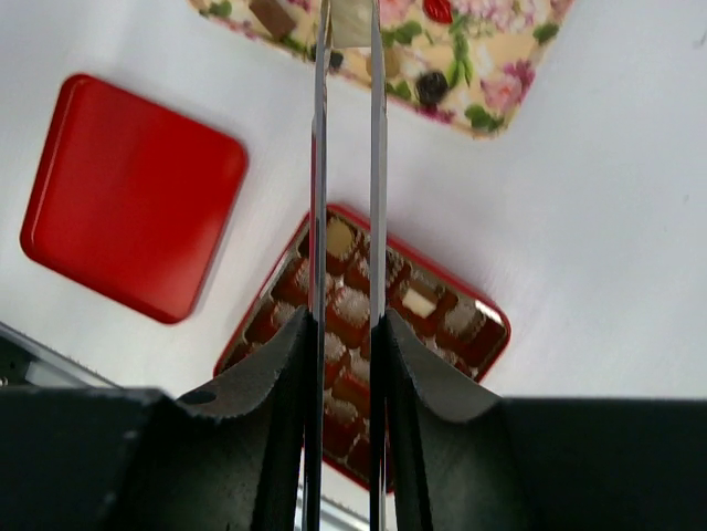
[request] Scanning this image left to right, as in English, would you reach the red lid after or before the centre?
[reply] before
[request] Which border of the image, left or right, is farther from the red lid?
[reply] right
